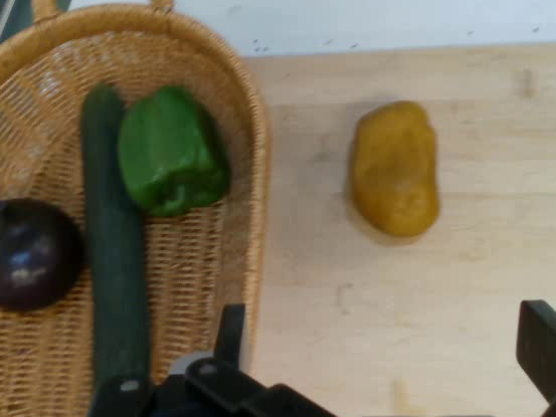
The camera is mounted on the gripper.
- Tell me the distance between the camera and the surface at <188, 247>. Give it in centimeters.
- 44.4 centimetres
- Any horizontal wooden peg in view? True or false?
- False
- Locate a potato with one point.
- <393, 168>
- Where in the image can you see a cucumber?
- <115, 257>
